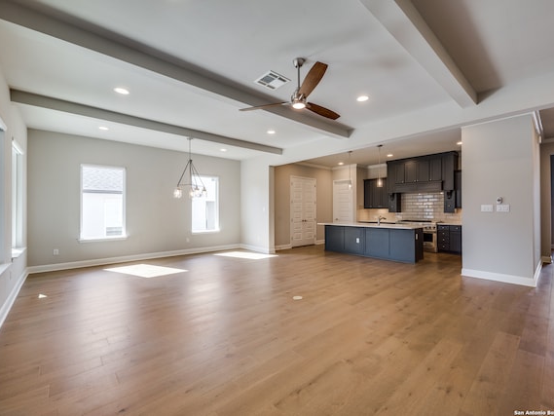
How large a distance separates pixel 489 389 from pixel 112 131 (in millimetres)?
6719

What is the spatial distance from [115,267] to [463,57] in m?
7.01

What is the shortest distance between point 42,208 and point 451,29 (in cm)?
730

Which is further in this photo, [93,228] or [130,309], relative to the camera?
[93,228]

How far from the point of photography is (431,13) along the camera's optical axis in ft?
7.10

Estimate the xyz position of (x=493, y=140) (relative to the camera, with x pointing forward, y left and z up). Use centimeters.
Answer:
(436, -366, 114)

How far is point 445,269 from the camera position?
5281mm

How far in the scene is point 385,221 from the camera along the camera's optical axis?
8.69 metres

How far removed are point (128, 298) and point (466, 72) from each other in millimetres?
5323

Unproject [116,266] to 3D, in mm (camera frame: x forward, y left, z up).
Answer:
(6033, 3559, -1296)

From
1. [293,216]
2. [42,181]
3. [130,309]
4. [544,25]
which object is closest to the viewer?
[544,25]

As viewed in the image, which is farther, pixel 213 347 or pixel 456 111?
pixel 456 111

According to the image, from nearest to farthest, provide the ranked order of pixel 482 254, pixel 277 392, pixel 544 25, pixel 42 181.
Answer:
pixel 277 392 → pixel 544 25 → pixel 482 254 → pixel 42 181

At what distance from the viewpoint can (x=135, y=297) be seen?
390 centimetres

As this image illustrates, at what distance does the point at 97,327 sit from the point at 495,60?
524 centimetres

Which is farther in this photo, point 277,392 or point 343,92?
point 343,92

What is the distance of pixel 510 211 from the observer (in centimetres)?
420

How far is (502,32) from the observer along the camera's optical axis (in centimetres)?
239

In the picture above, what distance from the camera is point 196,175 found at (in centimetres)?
774

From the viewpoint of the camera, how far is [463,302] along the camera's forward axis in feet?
11.3

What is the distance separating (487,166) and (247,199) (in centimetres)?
609

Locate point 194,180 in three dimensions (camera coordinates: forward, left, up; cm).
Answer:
(774, 237, 79)

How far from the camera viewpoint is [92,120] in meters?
4.72
